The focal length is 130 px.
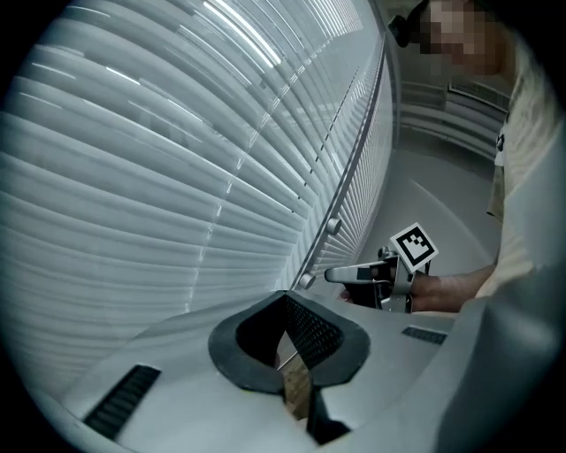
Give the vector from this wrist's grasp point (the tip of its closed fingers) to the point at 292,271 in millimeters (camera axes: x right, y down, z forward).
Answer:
(9, 32, 133)

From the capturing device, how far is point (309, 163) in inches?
8.33

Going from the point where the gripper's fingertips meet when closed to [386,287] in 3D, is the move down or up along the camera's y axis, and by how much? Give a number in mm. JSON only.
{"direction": "down", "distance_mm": 54}

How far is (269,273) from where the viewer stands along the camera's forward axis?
23.6 cm

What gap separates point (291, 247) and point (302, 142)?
0.184 m

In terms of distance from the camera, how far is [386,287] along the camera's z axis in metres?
0.187

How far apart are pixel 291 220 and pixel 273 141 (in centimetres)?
12.9

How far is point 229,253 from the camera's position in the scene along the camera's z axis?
0.168m

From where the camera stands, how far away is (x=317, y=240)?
0.232 meters

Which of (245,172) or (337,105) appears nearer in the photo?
(245,172)

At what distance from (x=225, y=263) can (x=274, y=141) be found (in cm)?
17.3

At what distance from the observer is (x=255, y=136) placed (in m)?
0.133

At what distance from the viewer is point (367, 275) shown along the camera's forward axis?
0.192 metres

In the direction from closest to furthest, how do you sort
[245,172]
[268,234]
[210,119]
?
[210,119], [245,172], [268,234]

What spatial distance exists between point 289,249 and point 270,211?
9.7 cm

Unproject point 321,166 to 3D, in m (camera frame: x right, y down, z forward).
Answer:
(0.072, -0.112, 0.236)

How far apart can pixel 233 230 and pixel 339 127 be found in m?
0.286

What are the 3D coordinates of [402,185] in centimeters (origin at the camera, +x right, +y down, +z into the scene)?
(129.6, -43.9, 112.9)

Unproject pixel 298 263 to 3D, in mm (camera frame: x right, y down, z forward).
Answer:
(28, 69, 240)

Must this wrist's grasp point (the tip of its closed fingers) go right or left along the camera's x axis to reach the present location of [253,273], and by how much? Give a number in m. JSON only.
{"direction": "left", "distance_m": 0.057}

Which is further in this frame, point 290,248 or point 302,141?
point 290,248

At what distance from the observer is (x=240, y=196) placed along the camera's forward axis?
15.2 cm

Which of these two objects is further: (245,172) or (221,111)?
(245,172)

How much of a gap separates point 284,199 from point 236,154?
0.319 ft

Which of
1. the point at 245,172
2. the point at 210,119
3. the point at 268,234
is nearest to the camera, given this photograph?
the point at 210,119

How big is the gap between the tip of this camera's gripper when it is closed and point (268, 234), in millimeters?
108

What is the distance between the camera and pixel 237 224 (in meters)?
0.162
